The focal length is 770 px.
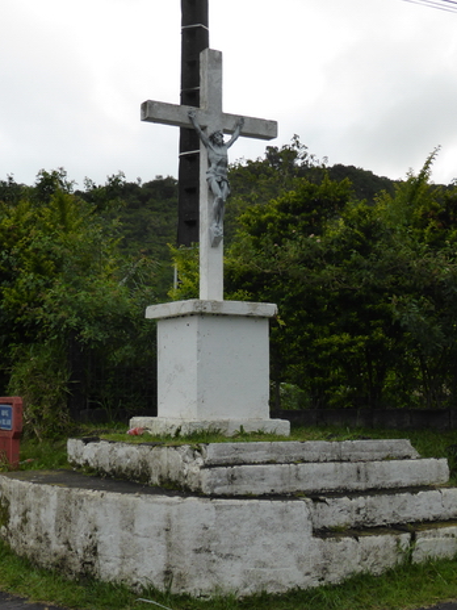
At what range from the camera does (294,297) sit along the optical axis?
968 cm

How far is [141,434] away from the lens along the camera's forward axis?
19.7ft

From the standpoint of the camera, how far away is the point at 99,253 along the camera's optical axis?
10.6m

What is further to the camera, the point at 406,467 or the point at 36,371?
the point at 36,371

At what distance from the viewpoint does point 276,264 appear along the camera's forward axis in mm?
9363

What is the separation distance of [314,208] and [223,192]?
5234 mm

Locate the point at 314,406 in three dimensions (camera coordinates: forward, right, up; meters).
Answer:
(10.27, 1.14, -1.35)

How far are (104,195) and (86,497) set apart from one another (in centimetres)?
1557

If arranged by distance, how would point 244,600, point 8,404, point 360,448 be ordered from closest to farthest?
point 244,600 < point 360,448 < point 8,404

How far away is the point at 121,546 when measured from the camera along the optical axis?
184 inches

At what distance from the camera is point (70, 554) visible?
4.95 meters

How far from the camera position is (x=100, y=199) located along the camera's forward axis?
19.7m

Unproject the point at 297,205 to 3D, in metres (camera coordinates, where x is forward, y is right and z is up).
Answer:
(11.21, 0.99, 1.43)

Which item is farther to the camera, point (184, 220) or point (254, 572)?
point (184, 220)

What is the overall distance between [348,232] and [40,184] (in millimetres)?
9786

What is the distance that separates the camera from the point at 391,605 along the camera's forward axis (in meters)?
4.43

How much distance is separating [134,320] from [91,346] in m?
0.59

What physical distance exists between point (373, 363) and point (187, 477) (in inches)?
228

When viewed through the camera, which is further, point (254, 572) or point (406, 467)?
point (406, 467)

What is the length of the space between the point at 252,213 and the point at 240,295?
2.08 metres

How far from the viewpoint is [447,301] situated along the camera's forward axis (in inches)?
358

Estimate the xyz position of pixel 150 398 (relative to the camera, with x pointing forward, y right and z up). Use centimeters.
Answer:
(891, -91, -109)

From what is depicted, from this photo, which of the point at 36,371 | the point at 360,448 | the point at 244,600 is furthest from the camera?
the point at 36,371
